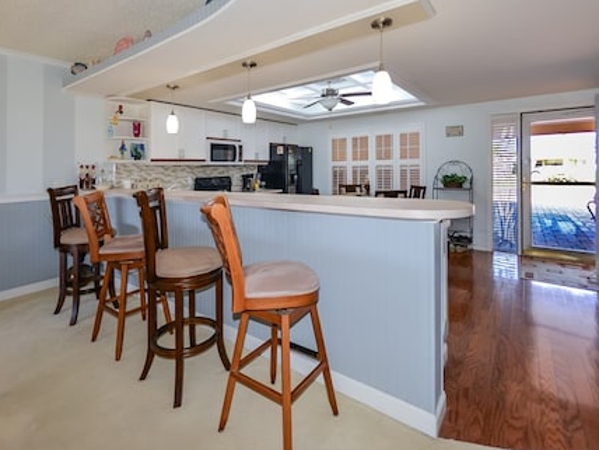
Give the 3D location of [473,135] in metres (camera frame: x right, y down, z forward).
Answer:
(2.71, -1.43, 4.97)

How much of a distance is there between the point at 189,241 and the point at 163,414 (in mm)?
1240

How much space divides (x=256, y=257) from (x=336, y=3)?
1608 millimetres

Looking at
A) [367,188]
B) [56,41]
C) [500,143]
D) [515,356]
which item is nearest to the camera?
[515,356]

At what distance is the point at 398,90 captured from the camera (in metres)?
4.38

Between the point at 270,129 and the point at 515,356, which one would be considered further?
the point at 270,129

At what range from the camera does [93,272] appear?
2.93 metres

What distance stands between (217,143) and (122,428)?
13.5 ft

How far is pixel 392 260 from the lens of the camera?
63.3 inches

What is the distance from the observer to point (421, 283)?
153cm

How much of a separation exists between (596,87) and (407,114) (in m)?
2.41

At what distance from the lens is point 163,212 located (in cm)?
218

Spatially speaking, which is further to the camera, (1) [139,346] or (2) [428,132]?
(2) [428,132]

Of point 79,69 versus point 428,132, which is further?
point 428,132

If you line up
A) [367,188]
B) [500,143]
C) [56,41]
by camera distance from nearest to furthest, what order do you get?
[56,41] → [500,143] → [367,188]

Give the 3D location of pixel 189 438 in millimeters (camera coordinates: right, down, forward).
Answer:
(-502, 956, 1577)

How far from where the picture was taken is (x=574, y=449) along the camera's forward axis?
60.2 inches

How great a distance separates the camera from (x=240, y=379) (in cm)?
149

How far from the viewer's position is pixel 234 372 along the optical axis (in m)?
1.52

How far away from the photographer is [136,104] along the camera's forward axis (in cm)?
403

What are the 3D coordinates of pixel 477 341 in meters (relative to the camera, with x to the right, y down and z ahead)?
(1.28, 0.82, 2.43)

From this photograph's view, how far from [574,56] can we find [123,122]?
4.79m

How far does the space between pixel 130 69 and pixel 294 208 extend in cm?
216
